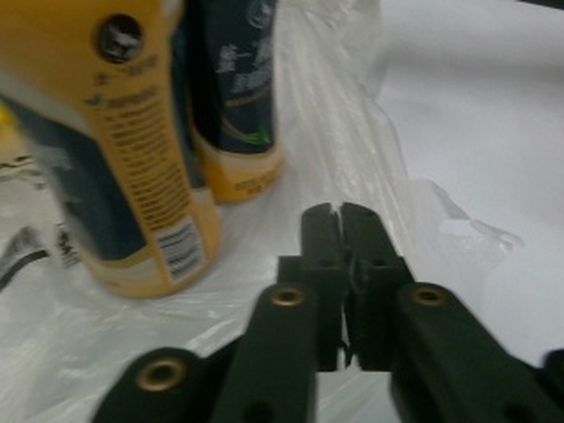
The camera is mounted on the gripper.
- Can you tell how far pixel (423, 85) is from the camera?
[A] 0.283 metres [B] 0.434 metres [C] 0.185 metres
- [A] 0.283 metres
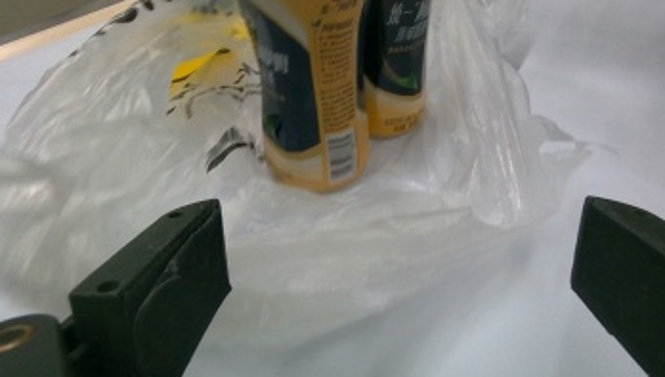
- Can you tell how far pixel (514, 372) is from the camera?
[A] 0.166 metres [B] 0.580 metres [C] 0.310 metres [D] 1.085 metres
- [A] 0.166 metres
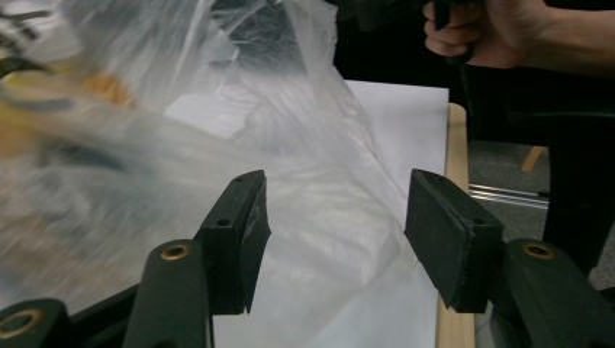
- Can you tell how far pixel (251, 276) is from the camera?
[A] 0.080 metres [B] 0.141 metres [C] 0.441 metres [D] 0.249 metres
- [A] 0.080 metres
